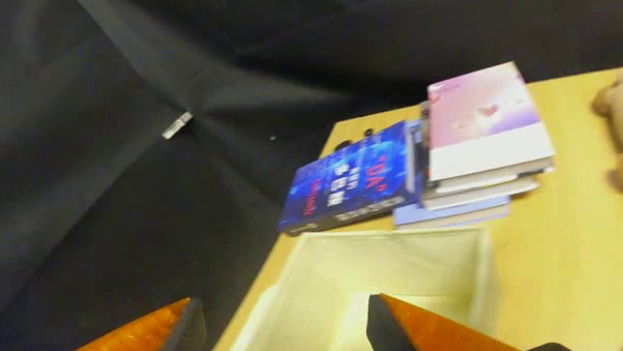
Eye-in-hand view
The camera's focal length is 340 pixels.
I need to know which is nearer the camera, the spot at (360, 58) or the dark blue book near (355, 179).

the dark blue book near (355, 179)

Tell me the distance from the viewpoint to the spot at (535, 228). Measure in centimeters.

37.2 centimeters

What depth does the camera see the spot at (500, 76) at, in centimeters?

48.9 centimeters

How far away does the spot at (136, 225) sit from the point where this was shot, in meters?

0.796 meters

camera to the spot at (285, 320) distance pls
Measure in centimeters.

31.6 centimeters

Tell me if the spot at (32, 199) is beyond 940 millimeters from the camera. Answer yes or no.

no

